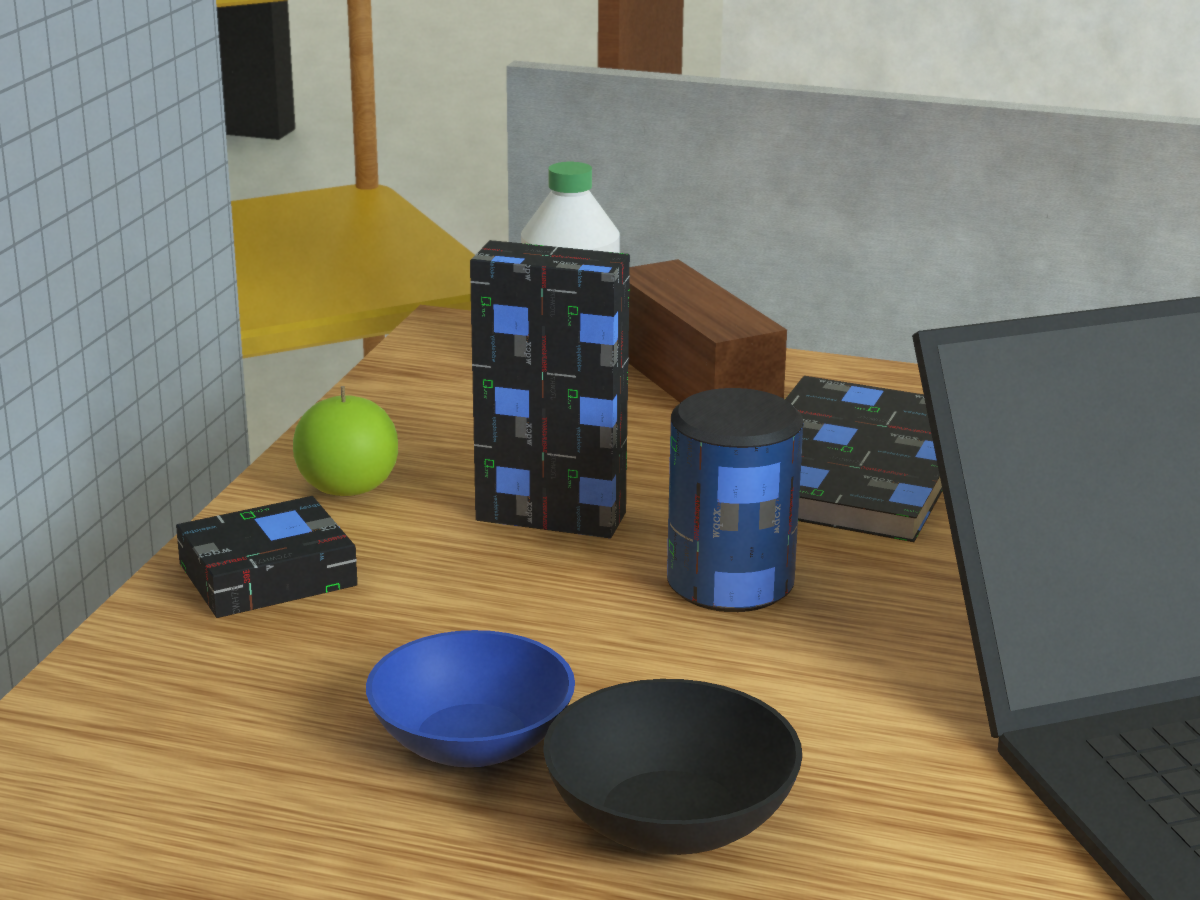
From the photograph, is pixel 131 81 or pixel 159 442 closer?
pixel 131 81

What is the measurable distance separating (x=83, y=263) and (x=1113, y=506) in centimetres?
73.1

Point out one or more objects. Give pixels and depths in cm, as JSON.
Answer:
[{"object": "bowl", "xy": [672, 763], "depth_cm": 99.2}, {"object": "block", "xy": [700, 334], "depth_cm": 135.8}]

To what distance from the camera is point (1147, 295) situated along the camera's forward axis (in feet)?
5.418

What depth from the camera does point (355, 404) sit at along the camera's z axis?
1.251 m

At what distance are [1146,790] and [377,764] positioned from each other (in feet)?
1.229

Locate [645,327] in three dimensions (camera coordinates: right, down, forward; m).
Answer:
(0.032, -0.087, 1.432)

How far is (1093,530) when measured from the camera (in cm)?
104.2

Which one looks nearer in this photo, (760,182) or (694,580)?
(694,580)

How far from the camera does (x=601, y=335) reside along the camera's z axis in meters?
1.165

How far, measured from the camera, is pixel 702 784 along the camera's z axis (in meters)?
0.980

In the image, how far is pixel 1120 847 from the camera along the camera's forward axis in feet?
3.031

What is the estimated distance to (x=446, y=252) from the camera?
7.379ft

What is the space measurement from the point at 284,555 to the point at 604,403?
20.6cm

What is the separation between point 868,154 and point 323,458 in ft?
2.093

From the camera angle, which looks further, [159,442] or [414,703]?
[159,442]

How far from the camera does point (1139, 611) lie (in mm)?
1041

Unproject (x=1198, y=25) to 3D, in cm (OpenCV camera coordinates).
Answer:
(78.2, -55.5, 262.7)
